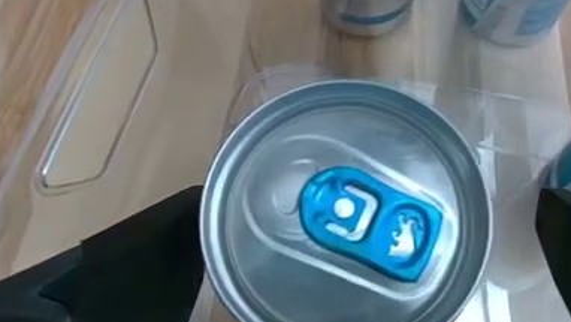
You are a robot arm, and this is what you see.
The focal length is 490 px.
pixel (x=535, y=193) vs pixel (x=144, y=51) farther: pixel (x=144, y=51)
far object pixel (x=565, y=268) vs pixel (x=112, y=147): pixel (x=112, y=147)
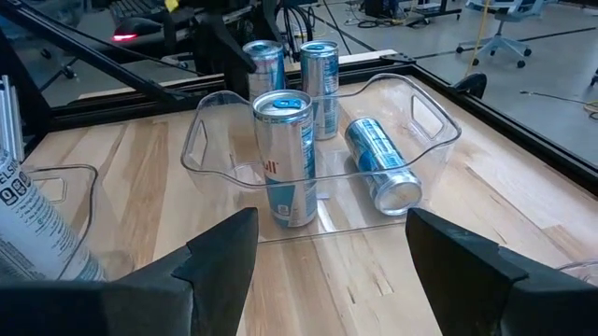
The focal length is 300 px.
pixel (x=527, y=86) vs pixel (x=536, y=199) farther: pixel (x=527, y=86)
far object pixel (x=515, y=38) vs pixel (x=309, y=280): pixel (x=515, y=38)
